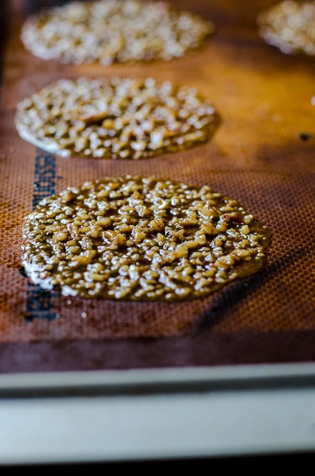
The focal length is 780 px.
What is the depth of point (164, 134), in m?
0.342
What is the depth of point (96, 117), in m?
0.346
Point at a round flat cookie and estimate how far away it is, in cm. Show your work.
Position in the image: (139, 240)
Edge pixels: (24, 240), (268, 240)
Size in the image = 268 - 24 = 244 px
True size ≈ 8.8 cm
Depth = focal length × true size / size in the image = 780 × 8.8 / 244 = 28.1 cm
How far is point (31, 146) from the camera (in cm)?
33.8
